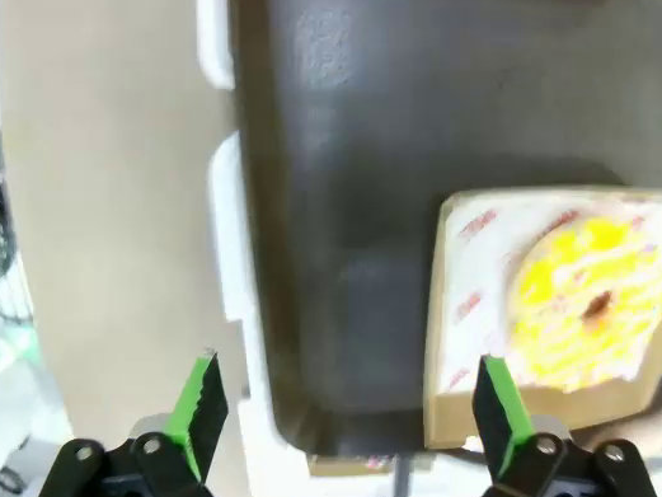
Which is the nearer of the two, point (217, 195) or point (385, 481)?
point (217, 195)

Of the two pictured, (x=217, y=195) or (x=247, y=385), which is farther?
(x=247, y=385)

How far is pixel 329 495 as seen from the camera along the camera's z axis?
0.512m

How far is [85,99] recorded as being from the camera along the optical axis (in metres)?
0.380

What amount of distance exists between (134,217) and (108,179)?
4.5 cm

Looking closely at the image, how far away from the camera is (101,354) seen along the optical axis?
0.466 meters

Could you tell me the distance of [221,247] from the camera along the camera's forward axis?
1.320 ft

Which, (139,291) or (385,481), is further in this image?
(385,481)

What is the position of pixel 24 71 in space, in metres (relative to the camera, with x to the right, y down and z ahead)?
(-0.306, -0.176, 0.365)

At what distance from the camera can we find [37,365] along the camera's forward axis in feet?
2.057

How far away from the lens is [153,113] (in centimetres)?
38.7

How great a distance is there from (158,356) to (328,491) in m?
0.261

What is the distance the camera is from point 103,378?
18.79 inches

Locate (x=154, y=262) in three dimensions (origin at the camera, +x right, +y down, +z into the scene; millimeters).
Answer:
(-175, 14, 434)

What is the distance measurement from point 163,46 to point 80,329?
12.34 inches

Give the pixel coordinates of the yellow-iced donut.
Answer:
(588, 301)

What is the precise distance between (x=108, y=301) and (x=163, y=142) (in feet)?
0.591

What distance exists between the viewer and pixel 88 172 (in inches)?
15.82
